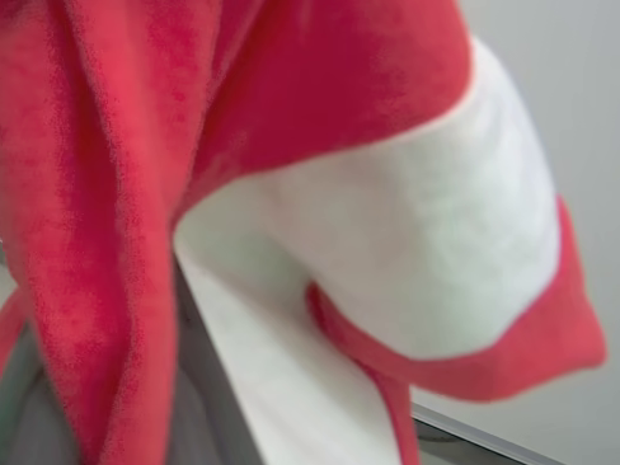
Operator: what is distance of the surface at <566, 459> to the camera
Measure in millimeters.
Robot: It's roughly 751 mm from the lens.
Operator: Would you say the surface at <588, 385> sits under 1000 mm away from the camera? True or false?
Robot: True
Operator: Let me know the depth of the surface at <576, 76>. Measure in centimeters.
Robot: Somewhere near 58 cm.
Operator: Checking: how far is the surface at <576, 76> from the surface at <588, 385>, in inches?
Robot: Roughly 12 in.
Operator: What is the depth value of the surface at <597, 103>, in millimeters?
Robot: I'd estimate 583 mm.
